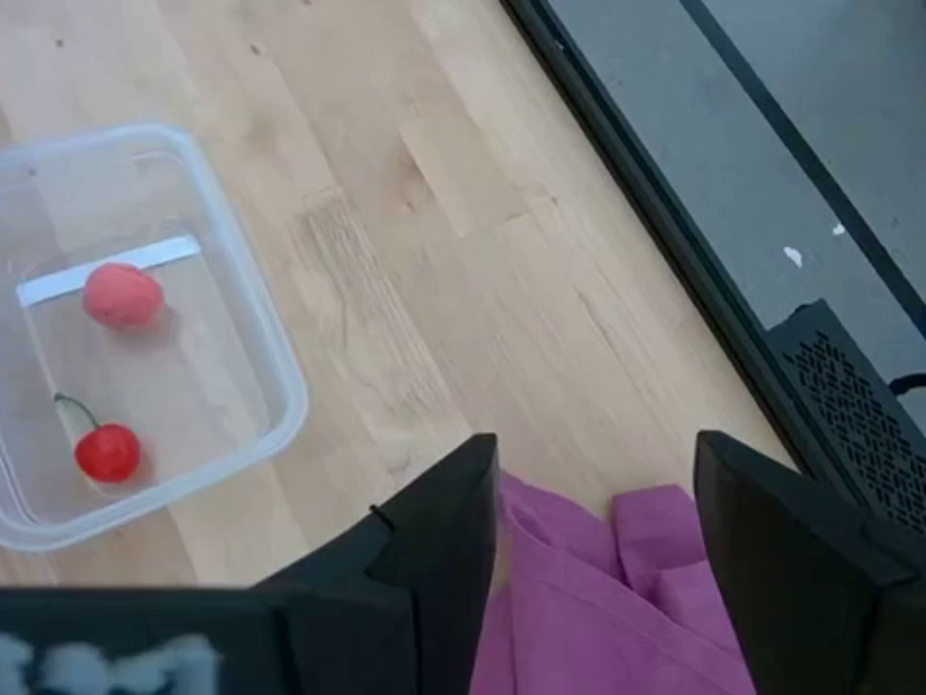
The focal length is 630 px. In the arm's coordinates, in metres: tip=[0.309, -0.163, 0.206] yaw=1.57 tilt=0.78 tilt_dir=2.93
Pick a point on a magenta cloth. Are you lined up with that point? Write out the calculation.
Magenta cloth: at (606, 620)
Going straight down, the gripper lands at: (466, 556)
Offset right in the picture ≈ 0.059 m
Offset up in the picture ≈ -0.028 m
Picture right, in the arm's axes = (cos(yaw), sin(yaw)) = (cos(1.57), sin(1.57)) = (0.001, 1.000)
Picture up, in the arm's axes = (-sin(yaw), cos(yaw)) = (-1.000, 0.001)
Move = offset right × picture right + offset up × picture up = 0.059 × (0.001, 1.000) + (-0.028) × (-1.000, 0.001) = (0.028, 0.059) m
Target = tip + move = (0.309, -0.163) + (0.028, 0.059) = (0.337, -0.104) m
Distance to move = √(0.028² + 0.059²) = 0.065 m
Lined up (within 0.02 m)? 0.065 ≥ 0.02, so no
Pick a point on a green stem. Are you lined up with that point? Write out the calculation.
Green stem: at (58, 398)
Going straight down, the gripper lands at: (466, 556)
Offset right in the picture ≈ -0.191 m
Offset up in the picture ≈ 0.063 m
Picture right, in the arm's axes = (cos(yaw), sin(yaw)) = (cos(1.57), sin(1.57)) = (0.001, 1.000)
Picture up, in the arm's axes = (-sin(yaw), cos(yaw)) = (-1.000, 0.001)
Move = offset right × picture right + offset up × picture up = -0.191 × (0.001, 1.000) + 0.063 × (-1.000, 0.001) = (-0.063, -0.191) m
Target = tip + move = (0.309, -0.163) + (-0.063, -0.191) = (0.246, -0.354) m
Distance to move = √((-0.063)² + (-0.191)²) = 0.201 m
Lined up (within 0.02 m)? 0.201 ≥ 0.02, so no
